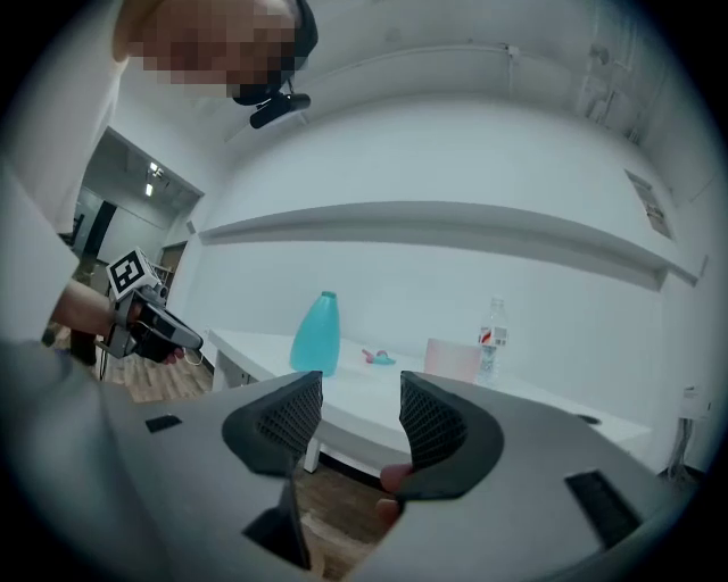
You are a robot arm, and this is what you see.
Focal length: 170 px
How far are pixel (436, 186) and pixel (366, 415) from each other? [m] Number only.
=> 0.959
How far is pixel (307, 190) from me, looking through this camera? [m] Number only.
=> 1.121
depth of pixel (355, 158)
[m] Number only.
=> 1.046
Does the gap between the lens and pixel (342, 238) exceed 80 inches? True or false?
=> False.
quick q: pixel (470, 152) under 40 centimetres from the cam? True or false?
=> False.
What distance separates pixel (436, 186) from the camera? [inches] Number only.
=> 29.6
